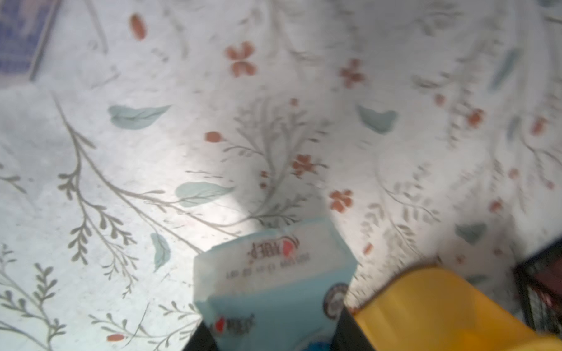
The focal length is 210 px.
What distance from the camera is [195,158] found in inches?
4.18

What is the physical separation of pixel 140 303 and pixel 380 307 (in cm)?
17.0

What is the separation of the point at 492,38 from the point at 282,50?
0.371 ft

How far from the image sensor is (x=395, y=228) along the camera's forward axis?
0.15m

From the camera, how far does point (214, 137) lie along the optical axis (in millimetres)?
104

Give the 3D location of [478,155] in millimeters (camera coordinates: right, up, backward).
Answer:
(130, 12, -142)

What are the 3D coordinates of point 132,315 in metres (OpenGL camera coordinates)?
(-0.098, -0.086, -0.134)

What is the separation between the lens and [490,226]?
171mm

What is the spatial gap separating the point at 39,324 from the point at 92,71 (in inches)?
5.87

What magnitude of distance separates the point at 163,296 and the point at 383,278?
16.3 cm

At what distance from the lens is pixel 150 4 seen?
0.266ft

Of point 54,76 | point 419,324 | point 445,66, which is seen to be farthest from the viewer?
point 419,324

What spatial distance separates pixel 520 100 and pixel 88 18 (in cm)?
22.7

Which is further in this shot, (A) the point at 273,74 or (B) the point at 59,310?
(B) the point at 59,310

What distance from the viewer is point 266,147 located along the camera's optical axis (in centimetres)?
11.2

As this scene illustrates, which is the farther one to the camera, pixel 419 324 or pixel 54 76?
pixel 419 324

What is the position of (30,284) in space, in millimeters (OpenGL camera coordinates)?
(-141, -57, -112)

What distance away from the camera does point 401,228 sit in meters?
0.15

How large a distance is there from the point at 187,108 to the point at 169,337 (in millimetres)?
153

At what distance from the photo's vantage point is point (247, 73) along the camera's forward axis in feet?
0.32

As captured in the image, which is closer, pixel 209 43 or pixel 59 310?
pixel 209 43

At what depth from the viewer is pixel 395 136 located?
125mm

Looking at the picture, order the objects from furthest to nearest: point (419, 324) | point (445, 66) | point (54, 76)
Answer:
1. point (419, 324)
2. point (445, 66)
3. point (54, 76)
